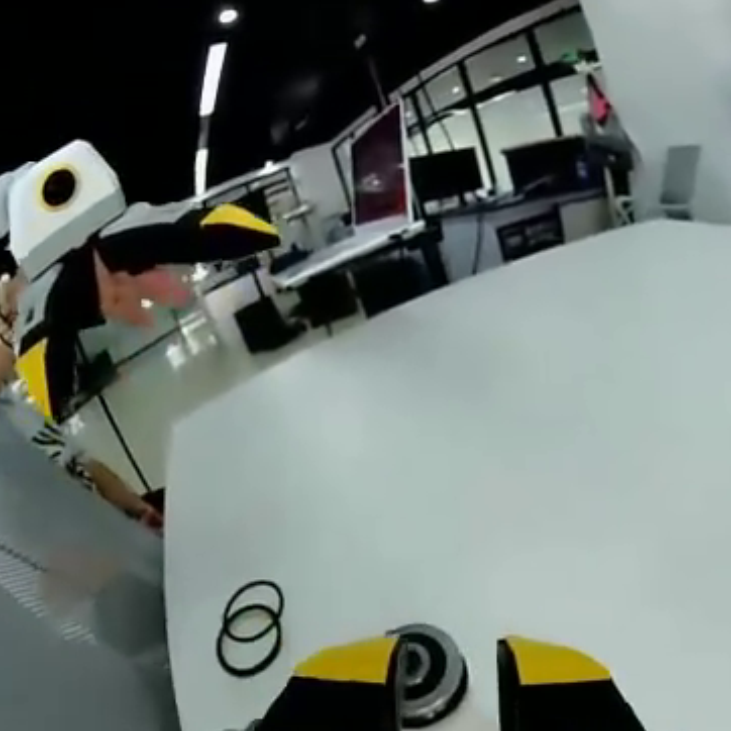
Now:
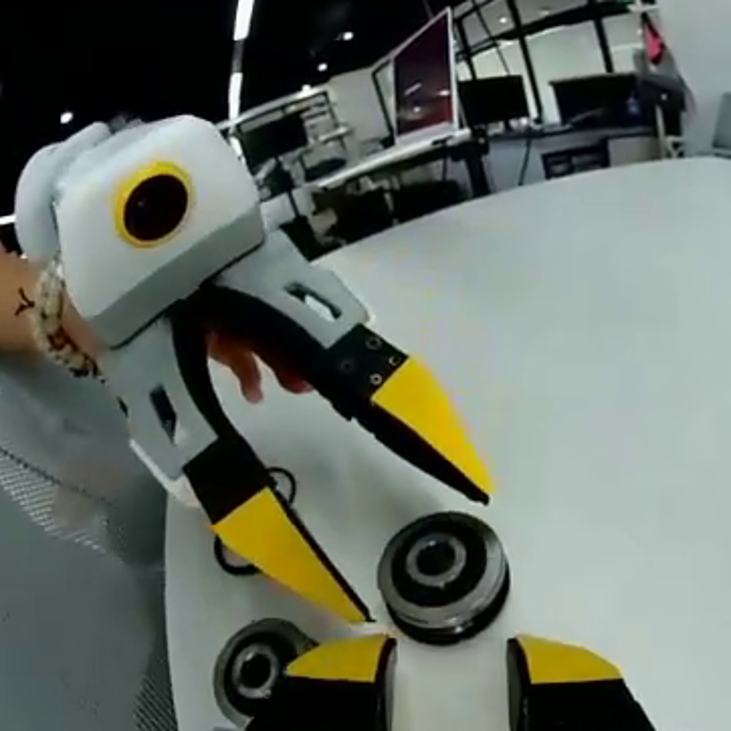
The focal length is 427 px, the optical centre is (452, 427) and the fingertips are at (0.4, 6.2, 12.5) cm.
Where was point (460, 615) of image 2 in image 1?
[430, 705]
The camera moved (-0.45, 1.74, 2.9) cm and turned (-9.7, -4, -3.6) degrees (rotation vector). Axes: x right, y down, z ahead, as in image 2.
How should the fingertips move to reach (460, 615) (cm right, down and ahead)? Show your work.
Match in image 1: (430, 705)
Lens distortion: too large to triangulate
Depth ≈ 11.9 cm
Right of the camera ≈ 0.2 cm
Down from the camera ≈ 5.6 cm
Offset = (right, down, depth) − fingertips = (0.2, 5.6, 11.9) − (0.4, 6.2, 12.5) = (-0.2, -0.6, -0.6) cm
Between the fingers? yes
